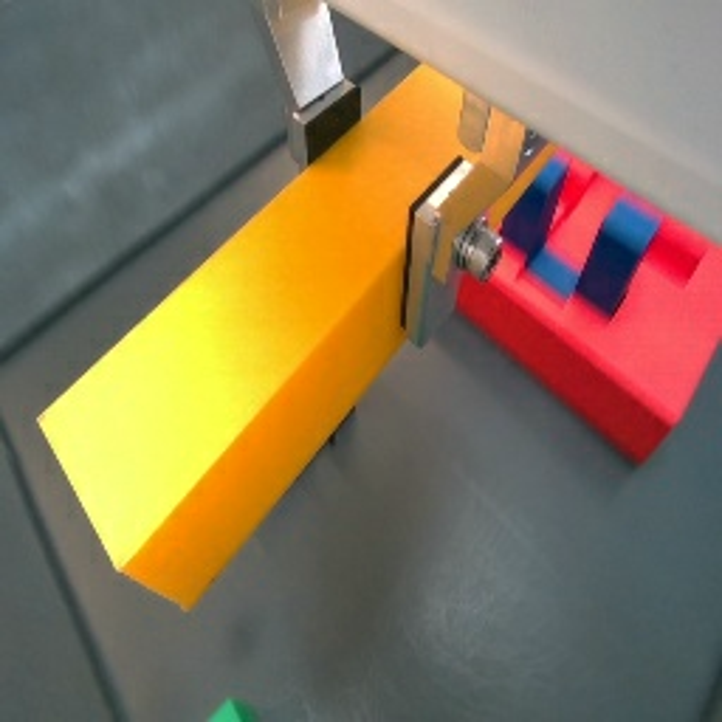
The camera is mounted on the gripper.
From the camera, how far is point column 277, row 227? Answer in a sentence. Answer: The camera sees point column 277, row 227 at a depth of 13.6 cm.
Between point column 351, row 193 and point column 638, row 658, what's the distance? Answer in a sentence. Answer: The real-world distance between point column 351, row 193 and point column 638, row 658 is approximately 29.7 cm.
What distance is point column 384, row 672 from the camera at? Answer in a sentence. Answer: Point column 384, row 672 lies at roughly 28.7 cm from the camera.
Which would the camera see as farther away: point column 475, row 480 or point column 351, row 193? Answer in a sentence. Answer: When point column 475, row 480 and point column 351, row 193 are compared by camera distance, the farther is point column 475, row 480.
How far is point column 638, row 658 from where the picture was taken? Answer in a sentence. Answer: The estimated depth of point column 638, row 658 from the camera is 28.2 cm.
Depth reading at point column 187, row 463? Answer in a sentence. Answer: The distance between the lens and point column 187, row 463 is 10.5 cm.
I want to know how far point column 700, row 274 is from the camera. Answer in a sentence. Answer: In this image, the depth of point column 700, row 274 is roughly 34.4 cm.
